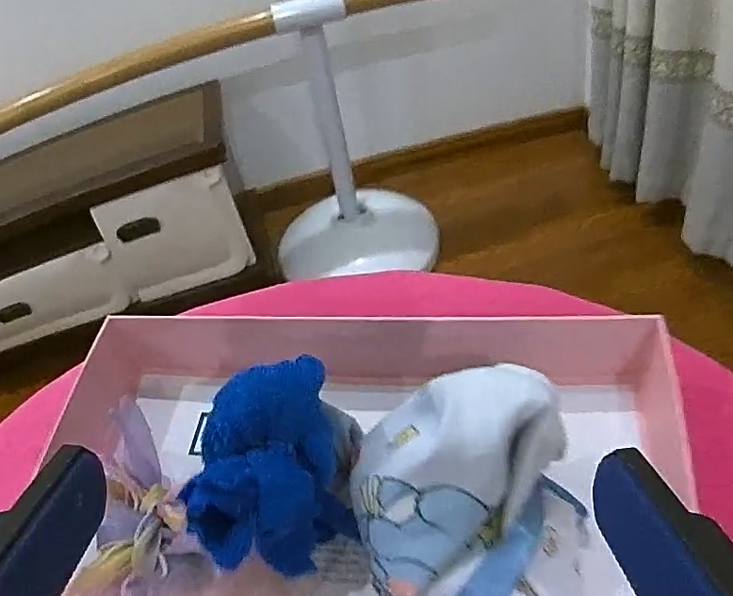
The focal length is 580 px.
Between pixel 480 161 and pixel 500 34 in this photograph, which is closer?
pixel 500 34

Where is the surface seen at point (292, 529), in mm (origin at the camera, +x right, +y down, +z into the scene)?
(-26, 83, 195)

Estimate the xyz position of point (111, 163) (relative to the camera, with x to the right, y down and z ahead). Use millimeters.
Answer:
(-546, -288, 1144)

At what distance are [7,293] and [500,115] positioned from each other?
4.740 ft

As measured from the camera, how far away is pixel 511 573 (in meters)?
0.184

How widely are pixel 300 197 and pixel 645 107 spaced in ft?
3.183

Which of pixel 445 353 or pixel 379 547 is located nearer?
pixel 379 547

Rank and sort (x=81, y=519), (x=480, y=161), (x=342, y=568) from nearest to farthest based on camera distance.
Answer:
(x=81, y=519)
(x=342, y=568)
(x=480, y=161)

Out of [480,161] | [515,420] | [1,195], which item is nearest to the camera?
[515,420]

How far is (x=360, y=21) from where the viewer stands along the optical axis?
1366 mm

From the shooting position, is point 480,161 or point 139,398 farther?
point 480,161

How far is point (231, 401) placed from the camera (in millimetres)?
206

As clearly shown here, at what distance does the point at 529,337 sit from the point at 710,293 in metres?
1.191

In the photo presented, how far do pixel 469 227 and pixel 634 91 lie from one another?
55.3 centimetres

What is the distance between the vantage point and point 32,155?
1.261 m

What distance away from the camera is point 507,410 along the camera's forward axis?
0.190 m

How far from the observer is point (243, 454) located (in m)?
0.200

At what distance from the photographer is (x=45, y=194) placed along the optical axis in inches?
43.95

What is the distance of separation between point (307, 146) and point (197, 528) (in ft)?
4.828

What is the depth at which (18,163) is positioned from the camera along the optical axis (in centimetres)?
125.2

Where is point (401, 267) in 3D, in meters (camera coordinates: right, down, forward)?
(0.084, -0.072, 1.378)

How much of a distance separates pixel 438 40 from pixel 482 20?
0.139 m

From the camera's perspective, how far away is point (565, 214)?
4.811 ft
